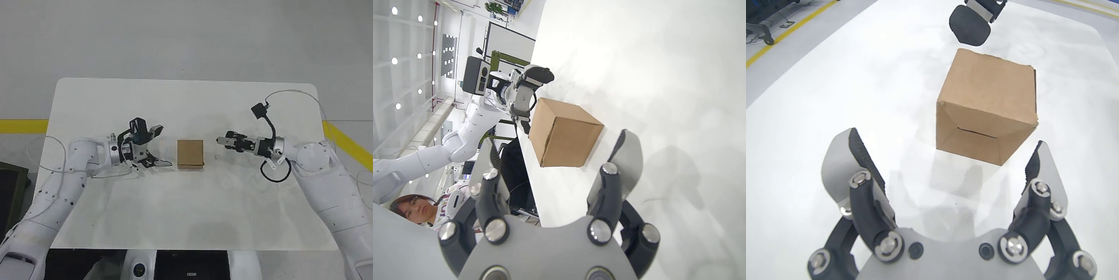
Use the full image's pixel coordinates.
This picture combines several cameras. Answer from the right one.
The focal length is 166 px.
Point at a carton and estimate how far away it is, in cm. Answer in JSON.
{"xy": [985, 107], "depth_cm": 13.0}
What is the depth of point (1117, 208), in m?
0.176
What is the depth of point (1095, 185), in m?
0.190
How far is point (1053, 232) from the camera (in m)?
0.076
